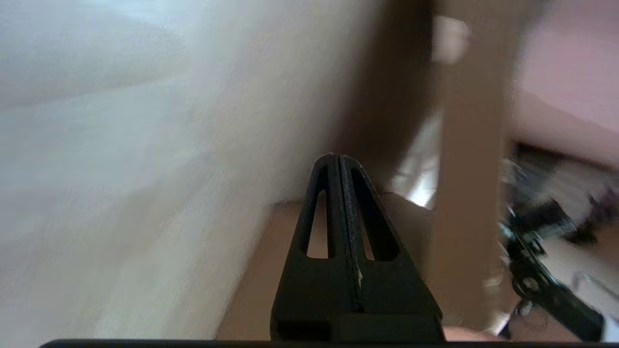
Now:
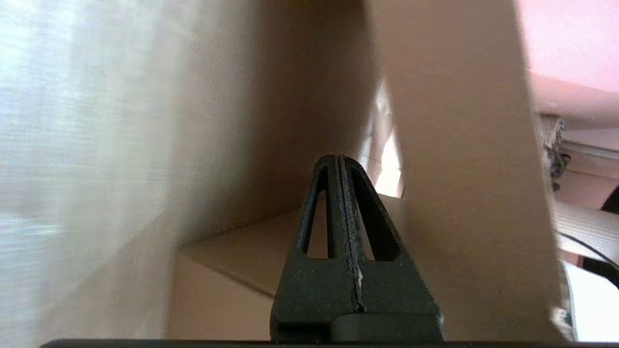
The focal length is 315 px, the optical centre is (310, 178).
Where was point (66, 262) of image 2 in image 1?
[216, 199]
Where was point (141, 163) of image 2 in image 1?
[265, 148]
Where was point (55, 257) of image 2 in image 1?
[213, 195]
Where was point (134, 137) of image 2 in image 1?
[266, 132]
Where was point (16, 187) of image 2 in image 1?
[211, 153]
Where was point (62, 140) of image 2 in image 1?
[236, 130]
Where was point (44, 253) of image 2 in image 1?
[209, 191]
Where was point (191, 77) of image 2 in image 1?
[305, 98]
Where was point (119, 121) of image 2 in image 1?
[262, 122]
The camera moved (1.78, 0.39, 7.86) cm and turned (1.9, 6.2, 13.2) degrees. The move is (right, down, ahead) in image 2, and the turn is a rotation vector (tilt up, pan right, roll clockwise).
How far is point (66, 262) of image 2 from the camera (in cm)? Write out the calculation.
Match in image 1: (216, 199)
Lens distortion: small
Corrected for the turn = (216, 199) rotated by (-1.9, -6.2, -13.2) degrees = (186, 236)
Parallax in x = 186 − 66 = 120 px
Pixels from centre = 186 − 310 = -124 px
Depth = (focal length × move right − pixels from centre × move ahead) / parallax = (315 × 1.78 − (-124) × 7.86) / 120 = (560.7 − (-974.64)) / 120 = 1535.34 / 120 = 12.8 cm
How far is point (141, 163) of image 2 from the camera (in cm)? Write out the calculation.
Match in image 1: (265, 148)
Lens distortion: small
Corrected for the turn = (265, 148) rotated by (-1.9, -6.2, -13.2) degrees = (225, 173)
Parallax in x = 225 − 141 = 84 px
Pixels from centre = 225 − 310 = -85 px
Depth = (focal length × move right − pixels from centre × move ahead) / parallax = (315 × 1.78 − (-85) × 7.86) / 84 = (560.7 − (-668.1)) / 84 = 1228.8 / 84 = 14.6 cm
